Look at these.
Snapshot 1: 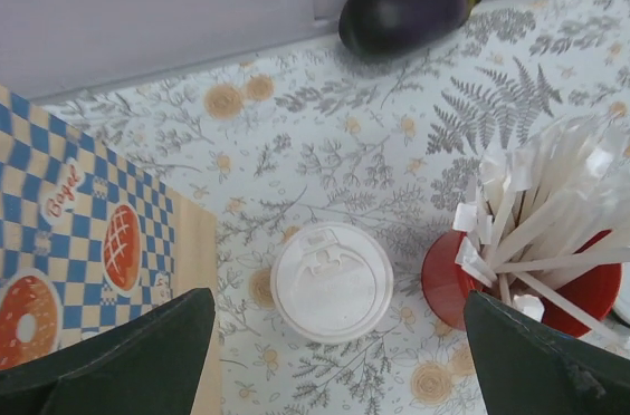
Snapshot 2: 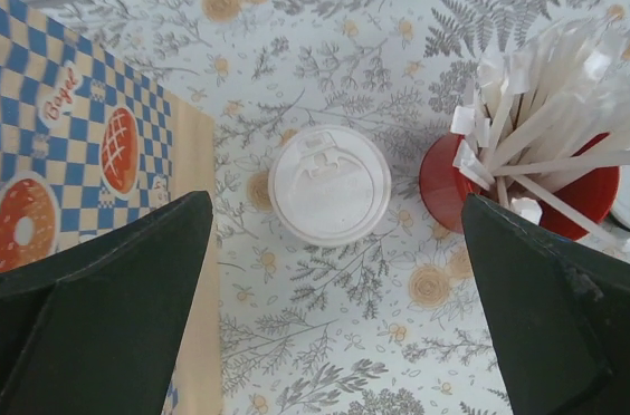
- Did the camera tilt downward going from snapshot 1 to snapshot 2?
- Yes.
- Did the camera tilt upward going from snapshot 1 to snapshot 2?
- No.
